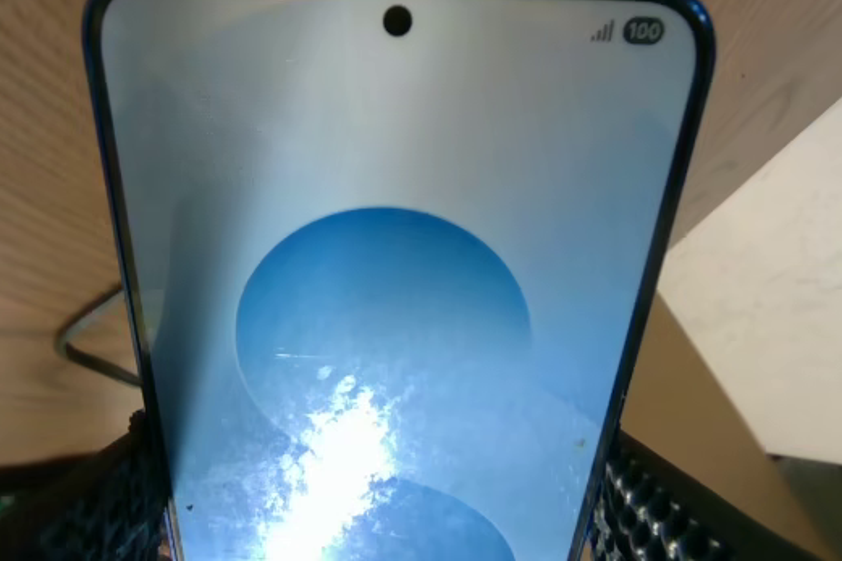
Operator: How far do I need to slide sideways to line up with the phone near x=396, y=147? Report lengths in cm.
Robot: The left/right displacement of the phone relative to the tool tip is 0.3 cm right.
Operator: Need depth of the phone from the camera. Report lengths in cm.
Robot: Measured from the camera, the phone is 6.9 cm away.
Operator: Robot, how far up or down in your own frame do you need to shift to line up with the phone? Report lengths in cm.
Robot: In the gripper frame, the vertical correction needed to align with the phone is 5.6 cm up.
